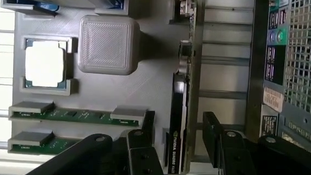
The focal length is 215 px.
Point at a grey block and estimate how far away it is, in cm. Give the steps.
Pixel: (109, 45)
Endpoints: (78, 43), (139, 47)
Size in the image = sqrt((139 - 78)^2 + (47 - 43)^2) = 61 px
Actual size: about 3.0 cm
Depth = focal length * actual size / size in the image = 215 * 3.0 / 61 = 10.6 cm
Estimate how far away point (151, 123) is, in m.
0.127
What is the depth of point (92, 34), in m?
0.103
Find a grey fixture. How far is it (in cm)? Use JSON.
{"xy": [152, 83], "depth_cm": 24.6}
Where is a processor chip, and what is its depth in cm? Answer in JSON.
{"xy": [45, 64], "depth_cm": 23.3}
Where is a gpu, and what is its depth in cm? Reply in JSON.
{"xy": [184, 88], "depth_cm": 17.1}
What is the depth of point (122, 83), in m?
0.247
